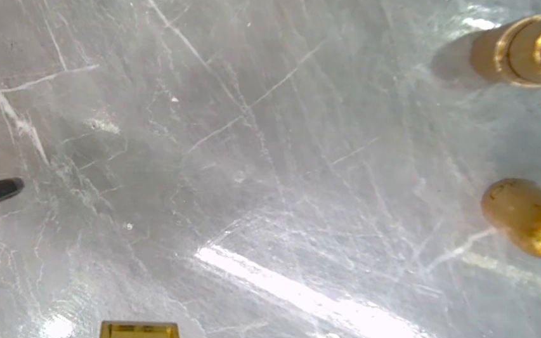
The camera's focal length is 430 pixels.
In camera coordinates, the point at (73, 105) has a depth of 21 centimeters.
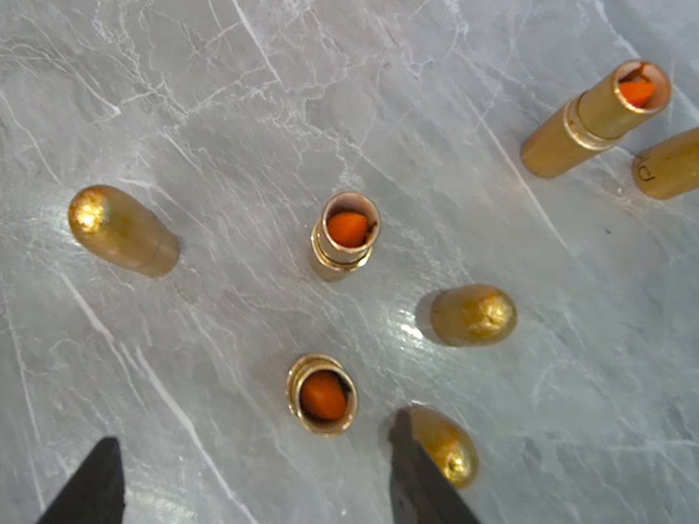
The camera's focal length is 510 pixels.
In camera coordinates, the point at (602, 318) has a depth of 21 centimeters.
